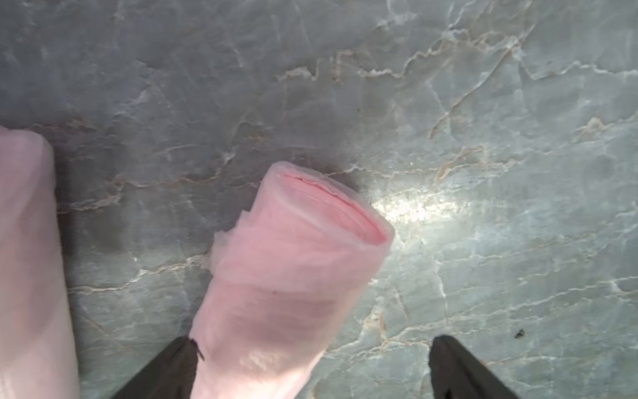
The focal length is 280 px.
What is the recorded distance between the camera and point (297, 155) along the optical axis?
0.118 metres

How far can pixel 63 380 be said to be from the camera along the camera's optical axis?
0.117 m

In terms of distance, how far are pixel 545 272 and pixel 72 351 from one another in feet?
0.781

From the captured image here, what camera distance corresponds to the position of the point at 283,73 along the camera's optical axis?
106 millimetres

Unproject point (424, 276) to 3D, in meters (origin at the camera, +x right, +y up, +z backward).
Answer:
(0.054, -0.037, -0.147)

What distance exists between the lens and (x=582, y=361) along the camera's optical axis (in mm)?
181

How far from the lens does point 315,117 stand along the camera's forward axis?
11.3 cm

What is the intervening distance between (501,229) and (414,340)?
0.240ft

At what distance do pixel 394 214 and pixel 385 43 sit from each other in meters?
0.068

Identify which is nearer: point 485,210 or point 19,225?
point 19,225

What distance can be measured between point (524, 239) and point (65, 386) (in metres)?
0.224

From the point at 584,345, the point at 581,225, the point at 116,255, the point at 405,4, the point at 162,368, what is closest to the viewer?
the point at 162,368

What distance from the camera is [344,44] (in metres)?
0.105

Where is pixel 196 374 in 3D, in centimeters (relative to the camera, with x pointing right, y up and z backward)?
(-4.6, -6.1, -10.3)

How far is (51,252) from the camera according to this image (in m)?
0.104

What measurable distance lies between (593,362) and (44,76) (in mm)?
317

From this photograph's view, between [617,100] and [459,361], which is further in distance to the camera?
[617,100]

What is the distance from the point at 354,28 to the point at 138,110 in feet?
0.289

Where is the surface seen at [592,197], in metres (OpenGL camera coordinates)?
(0.132, 0.001, -0.140)

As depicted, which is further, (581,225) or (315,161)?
(581,225)

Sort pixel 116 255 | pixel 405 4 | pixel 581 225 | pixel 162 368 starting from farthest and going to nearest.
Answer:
pixel 581 225
pixel 116 255
pixel 405 4
pixel 162 368

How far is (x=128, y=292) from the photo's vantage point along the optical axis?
131mm

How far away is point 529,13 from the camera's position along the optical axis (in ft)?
0.356
